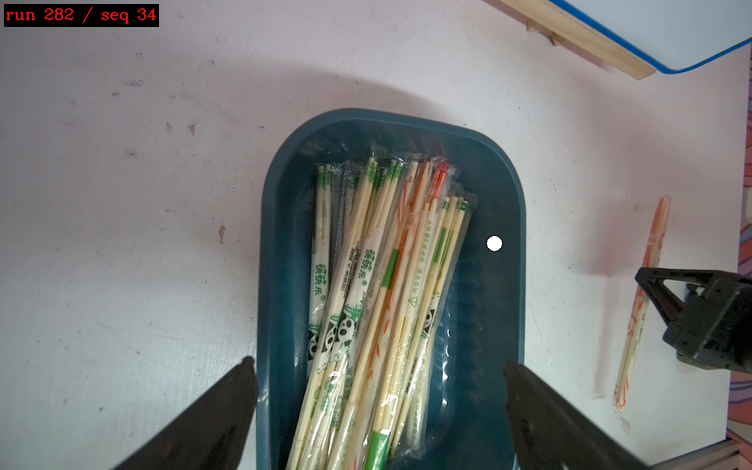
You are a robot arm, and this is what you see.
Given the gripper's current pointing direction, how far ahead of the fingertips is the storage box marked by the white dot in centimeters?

11.0

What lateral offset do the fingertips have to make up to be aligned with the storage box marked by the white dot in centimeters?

right by 8.8

